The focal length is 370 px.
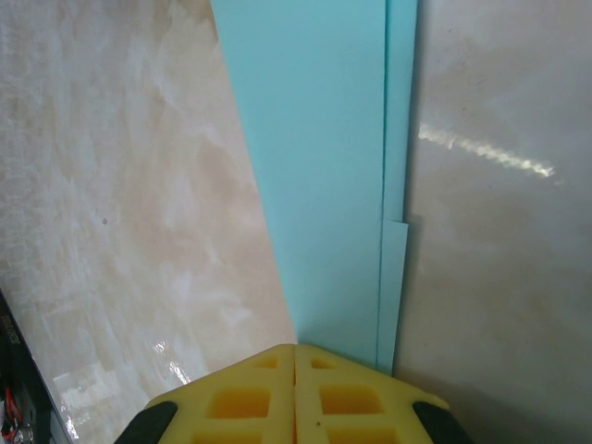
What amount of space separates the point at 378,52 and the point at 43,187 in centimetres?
23.0

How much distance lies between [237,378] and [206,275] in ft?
0.16

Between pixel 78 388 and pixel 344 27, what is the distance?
0.25 metres

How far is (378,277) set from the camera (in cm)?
7.4

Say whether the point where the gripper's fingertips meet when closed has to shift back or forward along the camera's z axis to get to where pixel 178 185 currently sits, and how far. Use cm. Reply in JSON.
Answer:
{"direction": "forward", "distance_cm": 2.9}

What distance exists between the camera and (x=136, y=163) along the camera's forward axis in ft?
0.46

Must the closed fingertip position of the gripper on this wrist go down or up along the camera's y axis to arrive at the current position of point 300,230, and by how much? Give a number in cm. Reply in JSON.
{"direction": "up", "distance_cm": 3.4}

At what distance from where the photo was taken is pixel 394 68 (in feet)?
0.22

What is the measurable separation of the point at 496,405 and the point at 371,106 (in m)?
0.06

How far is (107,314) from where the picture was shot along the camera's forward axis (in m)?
0.17

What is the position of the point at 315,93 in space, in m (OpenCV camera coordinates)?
(0.004, -0.028, 0.078)

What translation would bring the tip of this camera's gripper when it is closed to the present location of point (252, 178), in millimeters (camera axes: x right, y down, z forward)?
(-13, -48, 5)

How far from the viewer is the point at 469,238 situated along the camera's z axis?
0.208 ft

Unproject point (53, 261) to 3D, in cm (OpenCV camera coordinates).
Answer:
(-15.2, 2.2, 22.5)

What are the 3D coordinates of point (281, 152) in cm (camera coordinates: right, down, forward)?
(-0.4, -1.8, 8.7)

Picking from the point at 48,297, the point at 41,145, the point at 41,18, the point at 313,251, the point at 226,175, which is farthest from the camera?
the point at 48,297

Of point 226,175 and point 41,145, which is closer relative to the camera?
point 226,175

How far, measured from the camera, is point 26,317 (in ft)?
0.94

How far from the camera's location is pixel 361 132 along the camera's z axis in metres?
0.07

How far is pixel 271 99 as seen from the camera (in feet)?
0.29

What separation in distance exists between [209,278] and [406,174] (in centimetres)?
7.2

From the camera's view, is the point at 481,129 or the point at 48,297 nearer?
the point at 481,129

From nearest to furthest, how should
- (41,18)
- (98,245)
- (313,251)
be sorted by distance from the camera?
(313,251)
(98,245)
(41,18)

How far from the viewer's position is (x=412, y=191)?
2.73 inches

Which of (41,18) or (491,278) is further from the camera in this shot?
(41,18)

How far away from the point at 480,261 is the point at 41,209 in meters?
0.26

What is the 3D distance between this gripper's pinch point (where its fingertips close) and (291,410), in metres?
0.03
